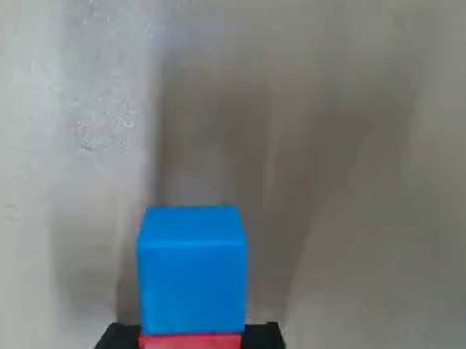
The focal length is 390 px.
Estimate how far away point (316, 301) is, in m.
0.17
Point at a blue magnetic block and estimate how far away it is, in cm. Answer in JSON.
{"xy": [192, 249], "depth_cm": 12.1}
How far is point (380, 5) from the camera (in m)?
0.14
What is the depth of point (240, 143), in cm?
14.8
